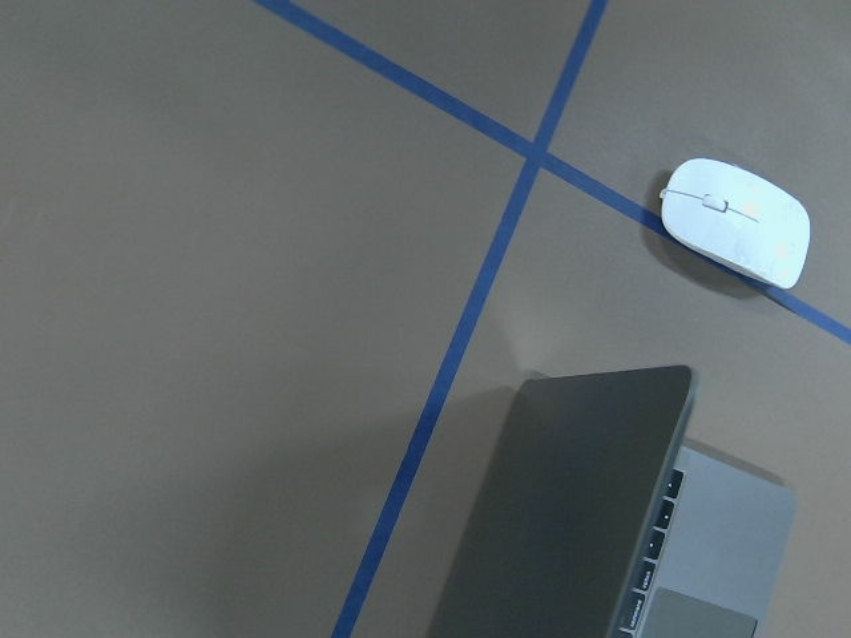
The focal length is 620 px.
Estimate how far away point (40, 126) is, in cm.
28.0
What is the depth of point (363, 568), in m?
0.32
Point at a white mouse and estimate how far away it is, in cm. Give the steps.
Pixel: (731, 215)
Opposite edges: (717, 259), (758, 177)
Apparent span = sqrt((758 - 717)^2 + (259 - 177)^2) = 92 px
Actual span ≈ 5.8 cm
Distance from the camera = focal length * actual span / apparent span = 620 * 5.8 / 92 = 39.1 cm
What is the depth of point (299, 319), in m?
0.31
